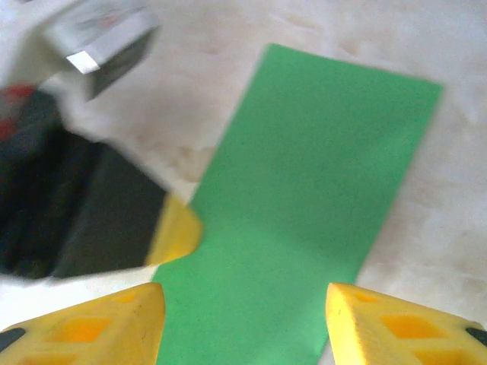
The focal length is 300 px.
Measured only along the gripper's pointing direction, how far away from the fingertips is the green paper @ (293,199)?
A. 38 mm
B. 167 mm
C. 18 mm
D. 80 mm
D. 80 mm
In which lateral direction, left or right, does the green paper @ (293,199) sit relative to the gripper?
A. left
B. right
B. right
